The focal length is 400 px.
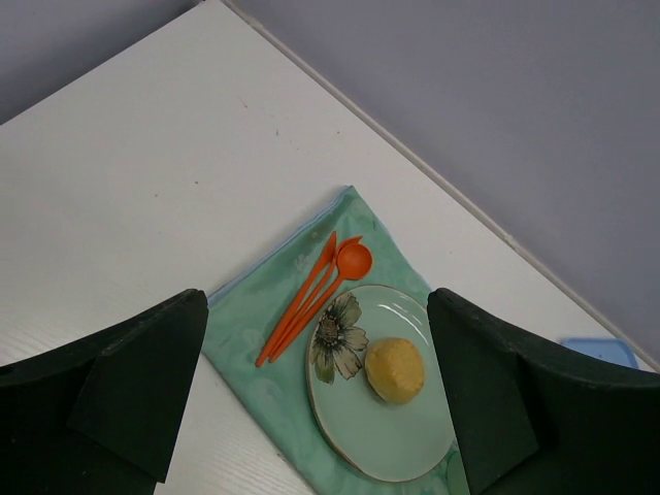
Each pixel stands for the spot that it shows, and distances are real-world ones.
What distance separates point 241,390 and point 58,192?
232mm

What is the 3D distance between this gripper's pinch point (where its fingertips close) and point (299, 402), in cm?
25.1

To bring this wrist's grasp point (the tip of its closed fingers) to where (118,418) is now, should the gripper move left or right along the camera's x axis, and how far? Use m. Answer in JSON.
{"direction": "left", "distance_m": 0.042}

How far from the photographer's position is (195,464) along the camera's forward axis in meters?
0.311

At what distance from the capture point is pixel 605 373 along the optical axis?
0.070m

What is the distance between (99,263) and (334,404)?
244 mm

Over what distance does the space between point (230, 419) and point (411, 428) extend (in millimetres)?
188

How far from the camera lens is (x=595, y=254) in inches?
26.08

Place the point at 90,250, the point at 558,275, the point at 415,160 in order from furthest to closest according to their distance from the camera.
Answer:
the point at 558,275 → the point at 415,160 → the point at 90,250

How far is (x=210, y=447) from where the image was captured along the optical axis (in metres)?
0.322

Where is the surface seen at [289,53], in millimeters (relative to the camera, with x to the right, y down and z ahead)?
(-66, -301, 603)

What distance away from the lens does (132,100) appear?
0.419 meters

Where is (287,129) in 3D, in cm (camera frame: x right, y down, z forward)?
(-5.9, -16.0, 51.9)

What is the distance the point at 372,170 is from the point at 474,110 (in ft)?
0.556

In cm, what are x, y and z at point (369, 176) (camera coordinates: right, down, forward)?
(5.1, -10.7, 56.4)

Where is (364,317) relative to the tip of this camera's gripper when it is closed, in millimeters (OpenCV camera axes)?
(41, 54, 296)

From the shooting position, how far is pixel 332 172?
529 mm

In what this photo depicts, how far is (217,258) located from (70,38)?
11.26 inches

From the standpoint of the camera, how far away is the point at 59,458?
70 mm

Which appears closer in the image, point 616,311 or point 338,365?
point 338,365

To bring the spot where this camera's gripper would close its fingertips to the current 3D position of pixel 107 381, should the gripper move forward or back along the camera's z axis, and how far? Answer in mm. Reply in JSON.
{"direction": "back", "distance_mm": 65}

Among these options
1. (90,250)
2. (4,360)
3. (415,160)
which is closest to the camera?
(4,360)

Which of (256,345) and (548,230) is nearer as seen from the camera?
(256,345)

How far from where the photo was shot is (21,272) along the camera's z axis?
1.001 ft

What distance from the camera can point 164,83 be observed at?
45.1cm

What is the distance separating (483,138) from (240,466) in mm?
531
